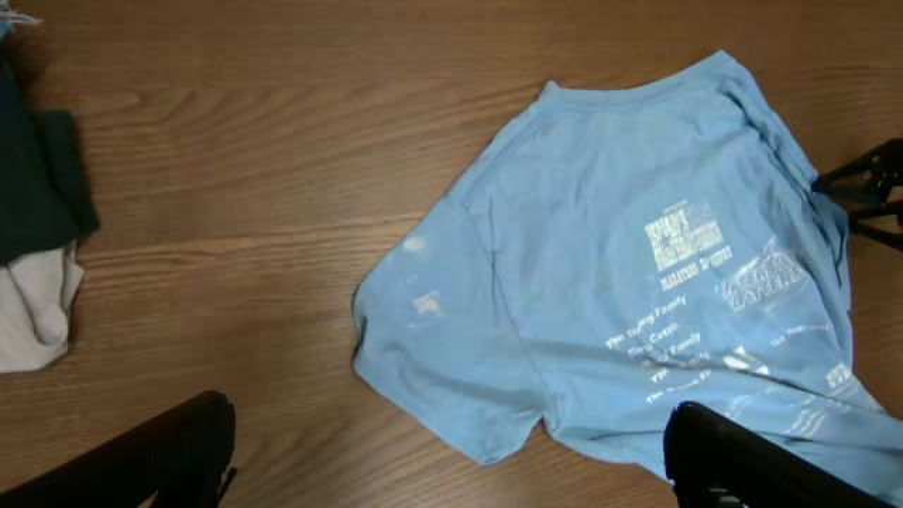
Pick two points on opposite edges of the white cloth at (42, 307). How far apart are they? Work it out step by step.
Actual size ≈ 7.8 cm
Opposite edges: (42, 251), (42, 367)
Size in pixels = 367 - 251 = 116 px
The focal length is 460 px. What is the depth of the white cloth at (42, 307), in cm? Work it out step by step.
Depth = focal length × actual size / size in pixels = 460 × 7.8 / 116 = 30.9 cm
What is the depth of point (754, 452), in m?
0.070
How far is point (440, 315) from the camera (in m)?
0.403
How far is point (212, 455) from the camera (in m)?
0.088
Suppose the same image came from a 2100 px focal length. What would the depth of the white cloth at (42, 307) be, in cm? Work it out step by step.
Depth = focal length × actual size / size in pixels = 2100 × 7.8 / 116 = 141.2 cm
